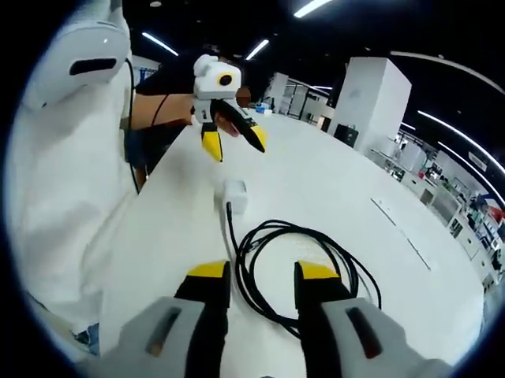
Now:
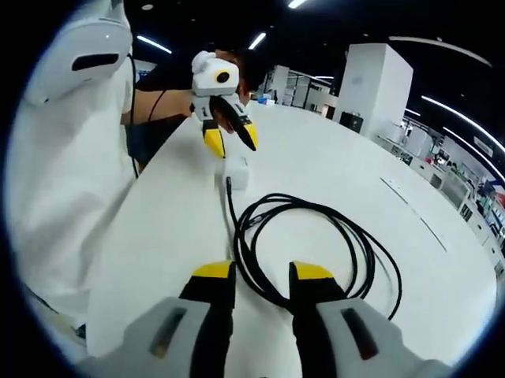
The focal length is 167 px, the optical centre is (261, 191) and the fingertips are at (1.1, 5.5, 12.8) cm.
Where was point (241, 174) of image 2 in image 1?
[240, 200]
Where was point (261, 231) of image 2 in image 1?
[259, 255]
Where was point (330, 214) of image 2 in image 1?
[321, 239]
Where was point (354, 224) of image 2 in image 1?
[342, 248]
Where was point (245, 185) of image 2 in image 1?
[243, 209]
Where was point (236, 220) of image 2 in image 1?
[237, 247]
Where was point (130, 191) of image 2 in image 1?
[131, 206]
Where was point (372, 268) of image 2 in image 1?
[355, 289]
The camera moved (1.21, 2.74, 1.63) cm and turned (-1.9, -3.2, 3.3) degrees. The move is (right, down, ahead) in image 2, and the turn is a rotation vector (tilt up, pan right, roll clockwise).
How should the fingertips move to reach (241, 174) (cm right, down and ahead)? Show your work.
In image 1: (240, 200)
Lens distortion: small
Corrected for the turn = (240, 200) rotated by (1.9, 3.2, -3.3) degrees = (250, 195)
Shift in y = 195 - 174 = 21 px
Pixels from centre = 195 - 191 = 4 px
Depth = (focal length * move down - pixels from centre * move ahead) / shift = (167 * 2.74 - 4 * 1.63) / 21 = (457.58 - 6.52) / 21 = 451.06 / 21 = 21.5 cm
Right of the camera = (x - centre x) * depth / focal length = (241 - 261) * 21.5 / 167 = -2.6 cm
Down from the camera = (y - centre y) * depth / focal length = (174 - 191) * 21.5 / 167 = -2.2 cm
From the fingertips = (right, down, depth) - fingertips = (-2.6, -2.2, 21.5) - (1.1, 5.5, 12.8) = (-3.7, -7.7, 8.7) cm
Between the fingers? no
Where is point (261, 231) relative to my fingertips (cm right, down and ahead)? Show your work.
In image 1: (259, 255)
Lens distortion: too large to triangulate
Estimated depth: about 18.1 cm
Right of the camera: about 0.0 cm
Down from the camera: about 4.5 cm
From the fingertips = (right, down, depth) - fingertips = (0.0, 4.5, 18.1) - (1.1, 5.5, 12.8) = (-1.1, -1.0, 5.3) cm
Between the fingers? no
